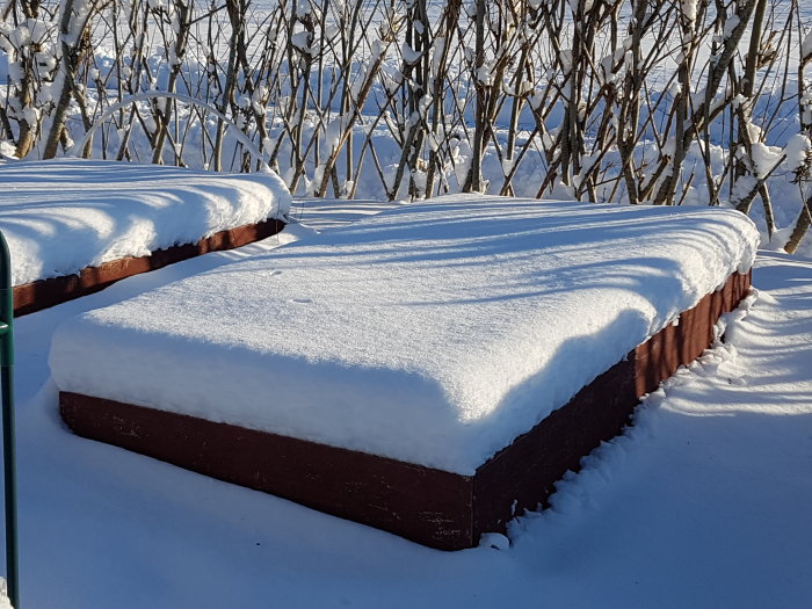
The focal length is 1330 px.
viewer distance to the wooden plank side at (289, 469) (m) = 3.33
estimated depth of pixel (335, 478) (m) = 3.27
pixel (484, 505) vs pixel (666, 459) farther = pixel (666, 459)
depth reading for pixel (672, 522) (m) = 3.46
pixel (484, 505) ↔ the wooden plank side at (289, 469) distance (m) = 0.50
